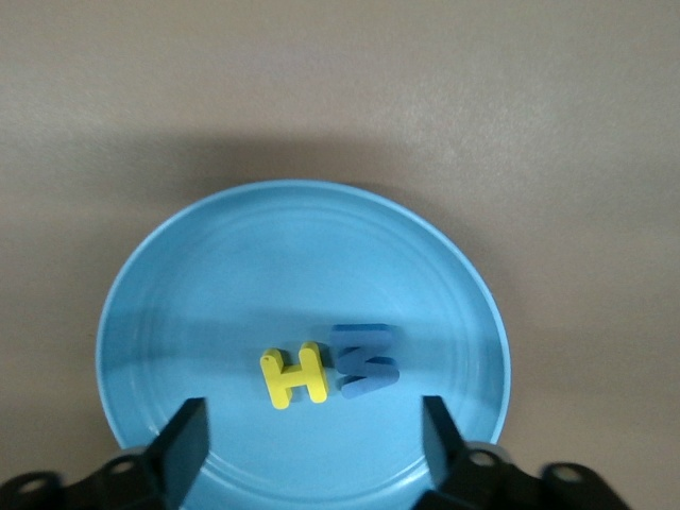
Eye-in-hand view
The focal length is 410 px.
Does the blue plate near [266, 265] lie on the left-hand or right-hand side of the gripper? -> left
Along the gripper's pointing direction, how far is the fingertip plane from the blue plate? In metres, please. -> 0.045 metres
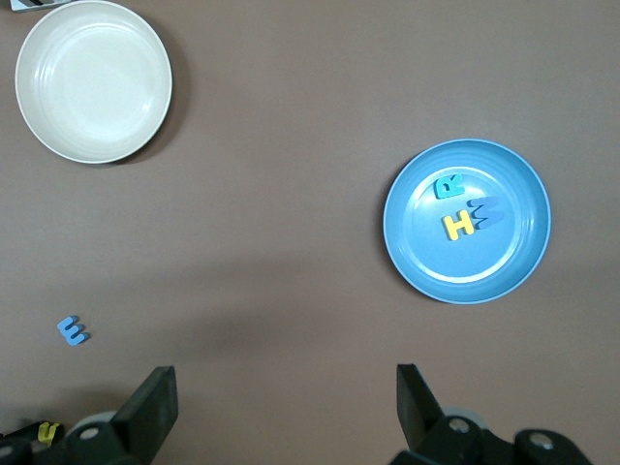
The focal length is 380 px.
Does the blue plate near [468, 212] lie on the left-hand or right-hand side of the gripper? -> right
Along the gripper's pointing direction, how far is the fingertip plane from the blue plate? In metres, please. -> 0.306 metres
